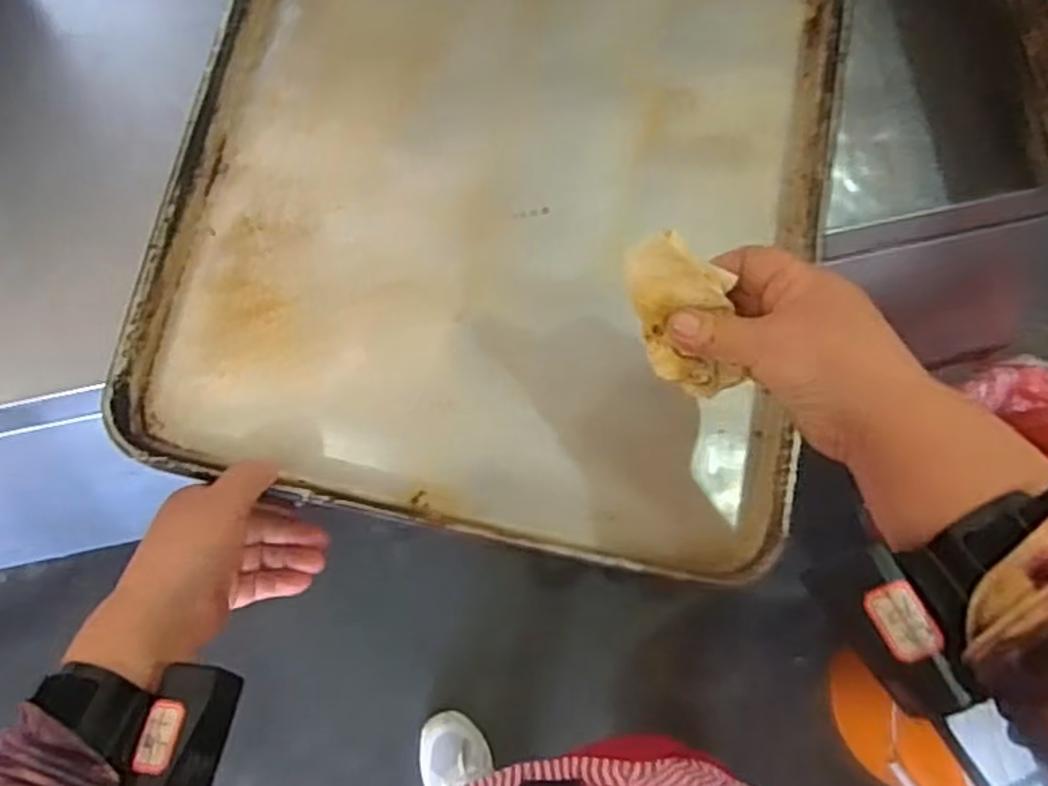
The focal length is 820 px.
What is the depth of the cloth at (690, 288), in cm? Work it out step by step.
Edges: (663, 233), (714, 396)
Real span ≈ 8.6 cm
Span in pixels = √((714 − 663)² + (396 − 233)²) = 171 px
Distance from the camera = focal length × real span / span in pixels = 820 × 8.6 / 171 = 41.2 cm
